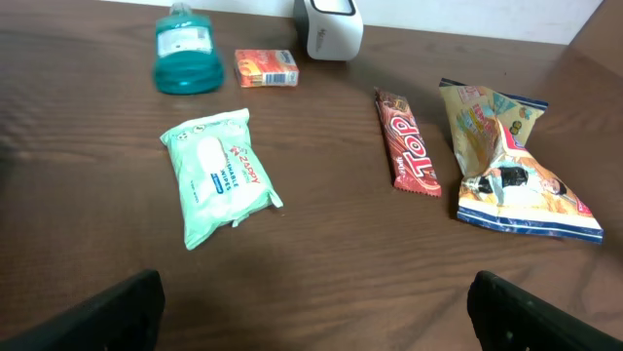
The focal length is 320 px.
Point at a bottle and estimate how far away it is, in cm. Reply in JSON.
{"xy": [189, 72], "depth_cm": 34.6}
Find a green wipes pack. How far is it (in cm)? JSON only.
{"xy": [226, 188], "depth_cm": 24.5}
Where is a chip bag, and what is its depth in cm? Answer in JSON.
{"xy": [516, 199], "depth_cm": 30.7}
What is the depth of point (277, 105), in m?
0.391
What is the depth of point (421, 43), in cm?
64.8
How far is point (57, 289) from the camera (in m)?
0.203
